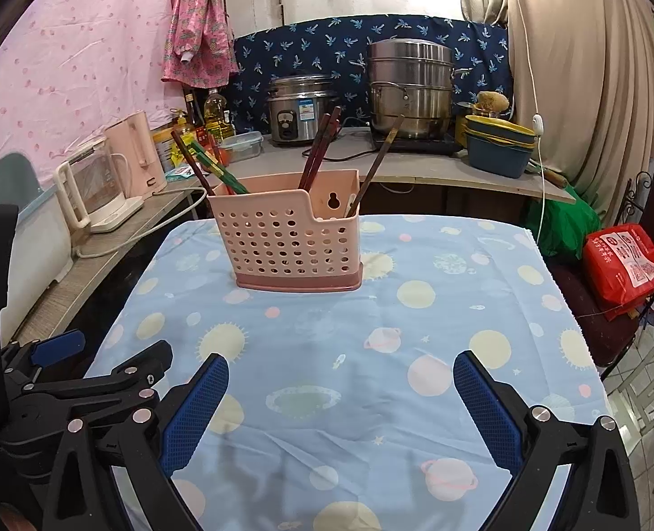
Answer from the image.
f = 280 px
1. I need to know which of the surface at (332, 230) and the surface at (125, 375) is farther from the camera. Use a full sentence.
Between the surface at (332, 230) and the surface at (125, 375), the greater distance from the camera belongs to the surface at (332, 230).
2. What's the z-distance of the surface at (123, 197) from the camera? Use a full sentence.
Relative to the camera, the surface at (123, 197) sits at a depth of 57.0 centimetres.
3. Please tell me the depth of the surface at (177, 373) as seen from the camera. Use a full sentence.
The photo places the surface at (177, 373) at a depth of 28.2 centimetres.
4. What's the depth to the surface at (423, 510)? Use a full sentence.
The camera sees the surface at (423, 510) at a depth of 14.7 centimetres.
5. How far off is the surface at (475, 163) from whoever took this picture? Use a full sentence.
The scene depth at the surface at (475, 163) is 67.2 centimetres.
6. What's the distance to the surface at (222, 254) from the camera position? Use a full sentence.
In this image, the depth of the surface at (222, 254) is roughly 47.5 centimetres.
